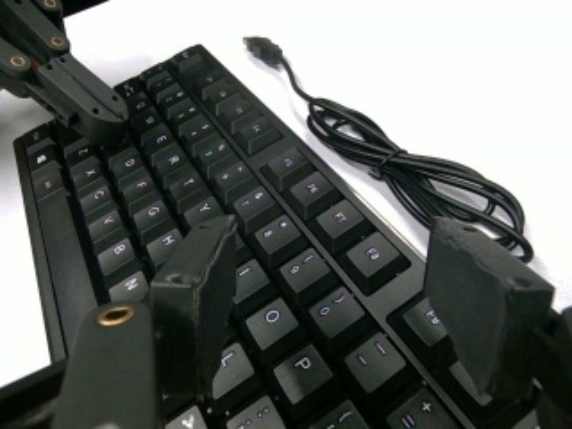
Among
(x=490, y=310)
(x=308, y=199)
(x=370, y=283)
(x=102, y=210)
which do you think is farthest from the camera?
(x=102, y=210)

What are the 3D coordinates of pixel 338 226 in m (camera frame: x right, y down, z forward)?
(0.019, 0.004, 0.141)

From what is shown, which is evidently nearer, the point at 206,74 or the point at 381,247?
the point at 381,247

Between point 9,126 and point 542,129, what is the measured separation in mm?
322

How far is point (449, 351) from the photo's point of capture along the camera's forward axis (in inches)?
4.33

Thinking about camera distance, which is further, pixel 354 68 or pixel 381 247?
pixel 354 68

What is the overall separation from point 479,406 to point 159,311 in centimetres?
8.6

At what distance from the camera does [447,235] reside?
86mm

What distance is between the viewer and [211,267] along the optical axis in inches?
2.93

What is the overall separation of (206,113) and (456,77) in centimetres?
13.9

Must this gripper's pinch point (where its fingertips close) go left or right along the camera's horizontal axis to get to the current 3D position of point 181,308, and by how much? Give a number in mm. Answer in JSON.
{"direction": "left", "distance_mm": 29}

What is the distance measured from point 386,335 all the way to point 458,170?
0.081 metres

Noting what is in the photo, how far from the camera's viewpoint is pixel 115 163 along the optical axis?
19.3 centimetres

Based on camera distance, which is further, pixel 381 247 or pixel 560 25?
pixel 560 25

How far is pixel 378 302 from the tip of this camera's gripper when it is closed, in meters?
0.032

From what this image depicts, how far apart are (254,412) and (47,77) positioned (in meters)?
0.163

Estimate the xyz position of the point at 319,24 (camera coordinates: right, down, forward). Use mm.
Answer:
(24, -136, 276)

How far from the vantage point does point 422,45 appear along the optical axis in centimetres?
23.8

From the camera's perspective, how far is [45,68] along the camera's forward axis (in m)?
0.173

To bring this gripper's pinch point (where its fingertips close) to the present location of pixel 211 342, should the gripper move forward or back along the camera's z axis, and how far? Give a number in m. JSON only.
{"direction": "back", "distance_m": 0.037}

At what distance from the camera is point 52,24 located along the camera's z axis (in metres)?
0.192

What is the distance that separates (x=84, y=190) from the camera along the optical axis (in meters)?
0.186

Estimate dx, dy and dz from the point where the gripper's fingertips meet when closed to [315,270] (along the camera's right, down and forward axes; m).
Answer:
(-0.001, 0.013, 0.021)

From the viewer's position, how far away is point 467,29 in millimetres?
240

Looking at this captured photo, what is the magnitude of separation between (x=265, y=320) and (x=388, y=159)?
8.9cm

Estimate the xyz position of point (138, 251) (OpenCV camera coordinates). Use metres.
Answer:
(-0.061, 0.015, 0.161)

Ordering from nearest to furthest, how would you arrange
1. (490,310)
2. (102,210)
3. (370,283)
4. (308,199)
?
(490,310) → (370,283) → (308,199) → (102,210)
